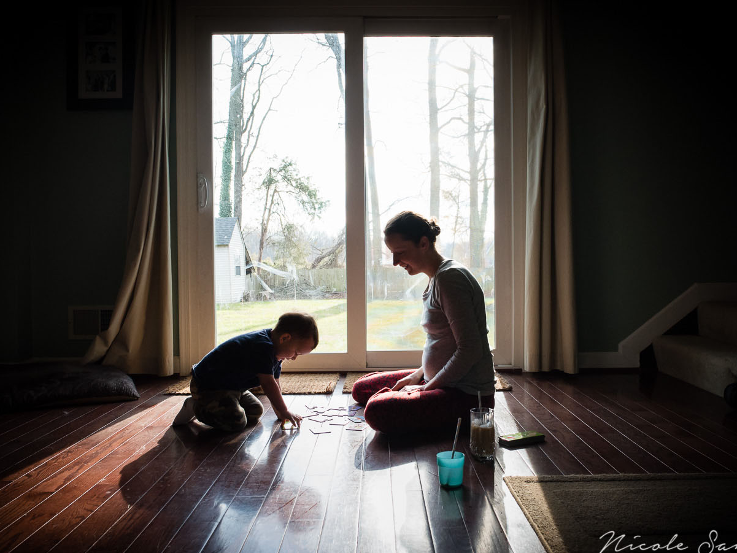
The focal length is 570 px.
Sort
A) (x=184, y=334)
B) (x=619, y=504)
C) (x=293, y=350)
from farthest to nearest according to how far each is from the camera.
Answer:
(x=184, y=334) → (x=293, y=350) → (x=619, y=504)

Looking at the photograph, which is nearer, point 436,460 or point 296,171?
point 436,460

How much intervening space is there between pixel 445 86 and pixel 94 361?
2.75 m

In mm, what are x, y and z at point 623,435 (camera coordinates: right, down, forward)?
(1008, 630, 2260)

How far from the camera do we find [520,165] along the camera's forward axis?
363 centimetres

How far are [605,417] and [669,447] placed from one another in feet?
1.46

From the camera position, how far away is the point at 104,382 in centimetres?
295

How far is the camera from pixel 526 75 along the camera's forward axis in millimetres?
3627

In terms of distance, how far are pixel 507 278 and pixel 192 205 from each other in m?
2.05

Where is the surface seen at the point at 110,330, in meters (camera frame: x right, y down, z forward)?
(-1.54, 0.32, 3.40)

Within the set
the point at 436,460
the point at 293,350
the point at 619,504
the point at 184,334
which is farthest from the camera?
the point at 184,334

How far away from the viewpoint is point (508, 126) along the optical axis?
368 centimetres

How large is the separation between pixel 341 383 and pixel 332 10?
230 cm

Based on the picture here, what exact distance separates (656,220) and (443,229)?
1.34 metres

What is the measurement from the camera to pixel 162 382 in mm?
3394

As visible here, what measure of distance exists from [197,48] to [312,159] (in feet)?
3.26

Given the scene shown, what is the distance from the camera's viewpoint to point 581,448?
2.09 metres

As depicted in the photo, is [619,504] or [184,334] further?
[184,334]

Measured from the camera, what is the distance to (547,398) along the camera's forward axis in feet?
9.52

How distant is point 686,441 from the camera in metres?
2.17

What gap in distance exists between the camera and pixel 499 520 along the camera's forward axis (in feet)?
4.91

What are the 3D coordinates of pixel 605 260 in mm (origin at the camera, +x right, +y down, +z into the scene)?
(1500, -100, 3628)

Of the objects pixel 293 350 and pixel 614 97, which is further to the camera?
pixel 614 97
